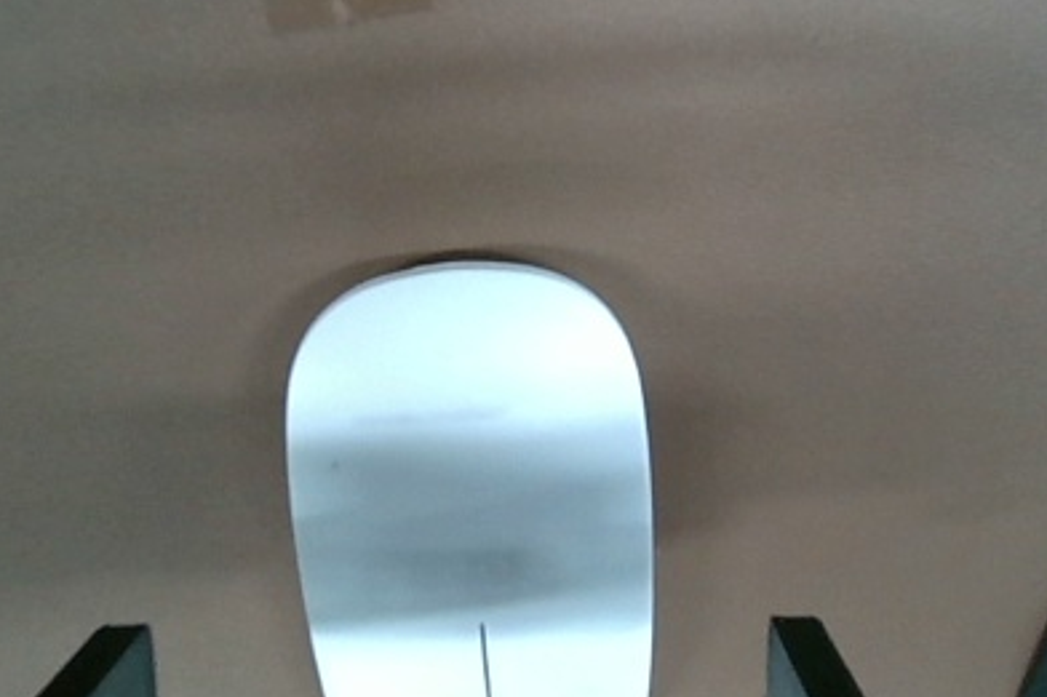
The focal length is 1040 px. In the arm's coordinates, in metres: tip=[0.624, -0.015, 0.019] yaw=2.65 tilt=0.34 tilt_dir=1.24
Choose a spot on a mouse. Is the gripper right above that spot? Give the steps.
Mouse: pixel (474, 519)
Going straight down, the gripper lands at: (466, 579)
Gap right in the picture ≈ 0.002 m
Gap up in the picture ≈ 0.013 m
Picture right, in the arm's axes = (cos(yaw), sin(yaw)) = (cos(2.65), sin(2.65)) = (-0.882, 0.472)
Picture up, in the arm's axes = (-sin(yaw), cos(yaw)) = (-0.472, -0.882)
Move = gap right × picture right + gap up × picture up = 0.002 × (-0.882, 0.472) + 0.013 × (-0.472, -0.882) = (-0.008, -0.011) m
Target = tip + move = (0.624, -0.015) + (-0.008, -0.011) = (0.616, -0.026) m
Distance to move = √((-0.008)² + (-0.011)²) = 0.014 m
Lined up (within 0.02 m)? 0.014 < 0.02, so yes
